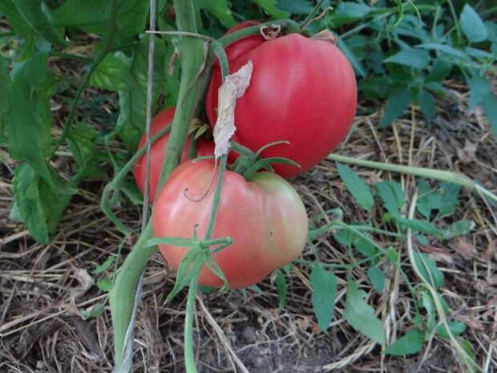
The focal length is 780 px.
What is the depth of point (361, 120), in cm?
76.2
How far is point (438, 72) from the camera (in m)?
0.709
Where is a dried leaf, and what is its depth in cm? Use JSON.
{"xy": [228, 107], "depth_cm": 44.5}
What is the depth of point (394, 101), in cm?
73.2
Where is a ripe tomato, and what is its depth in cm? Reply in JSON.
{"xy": [237, 217], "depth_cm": 44.6}
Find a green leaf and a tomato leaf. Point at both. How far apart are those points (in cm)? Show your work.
Green leaf: pixel (139, 91), depth ≈ 57.3 cm
Tomato leaf: pixel (38, 203), depth ≈ 55.8 cm
Offset in the image plane ≈ 10.7 cm
Depth offset = 57.3 − 55.8 = 1.5 cm
Distance = √(offset in the image plane² + depth offset²) = √(10.7² + 1.5²) = 10.8 cm
